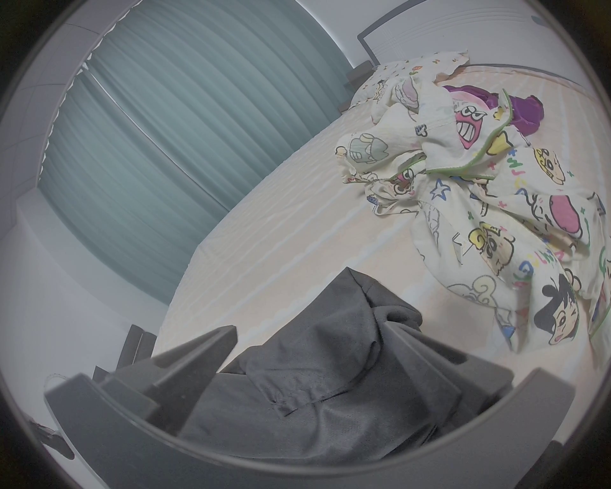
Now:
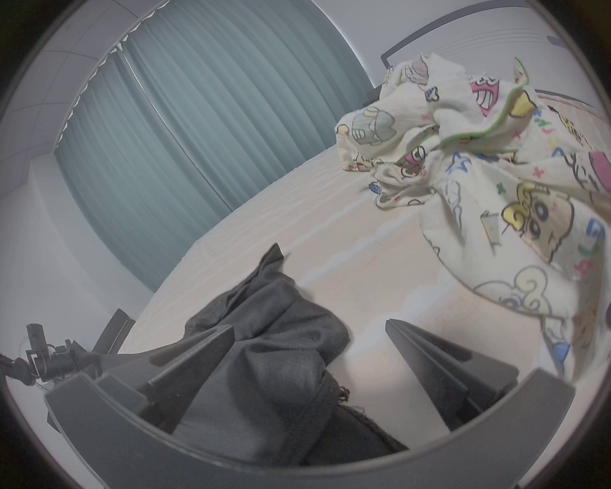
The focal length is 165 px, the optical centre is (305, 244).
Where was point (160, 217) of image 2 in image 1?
[157, 228]
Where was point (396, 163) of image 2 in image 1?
[389, 180]
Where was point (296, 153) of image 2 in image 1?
[283, 145]
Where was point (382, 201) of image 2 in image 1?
[379, 210]
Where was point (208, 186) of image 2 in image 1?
[200, 190]
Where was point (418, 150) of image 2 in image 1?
[408, 171]
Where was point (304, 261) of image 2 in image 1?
[321, 267]
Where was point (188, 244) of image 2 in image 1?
[189, 250]
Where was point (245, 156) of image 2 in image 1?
[232, 154]
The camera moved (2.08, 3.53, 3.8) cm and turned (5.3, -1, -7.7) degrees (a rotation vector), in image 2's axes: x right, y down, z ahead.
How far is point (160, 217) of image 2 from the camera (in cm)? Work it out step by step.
In image 1: (157, 228)
Lens distortion: too large to triangulate
Depth: about 129.7 cm
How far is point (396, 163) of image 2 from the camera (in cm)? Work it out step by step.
In image 1: (389, 180)
Lens distortion: too large to triangulate
Depth: about 14.1 cm
